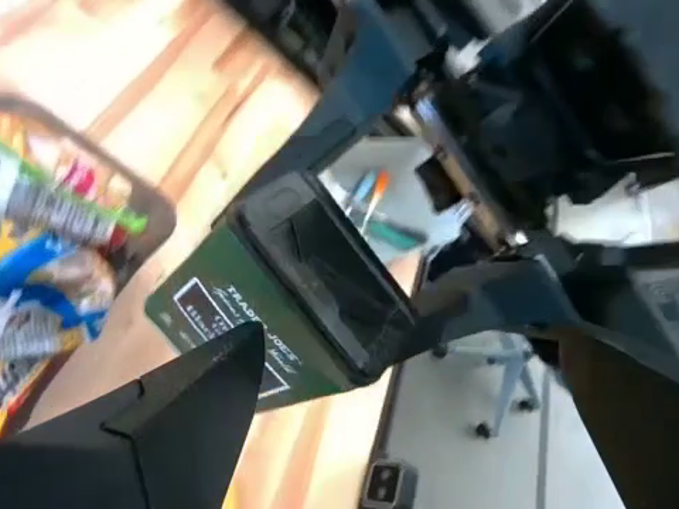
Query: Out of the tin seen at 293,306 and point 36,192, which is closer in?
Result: tin seen at 293,306
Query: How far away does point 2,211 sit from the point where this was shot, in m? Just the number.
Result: 0.274
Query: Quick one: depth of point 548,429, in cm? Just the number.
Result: 217.6
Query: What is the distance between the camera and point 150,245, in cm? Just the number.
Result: 34.6
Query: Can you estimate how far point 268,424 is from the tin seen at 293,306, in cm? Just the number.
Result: 35.3
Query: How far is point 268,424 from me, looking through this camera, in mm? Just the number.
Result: 436
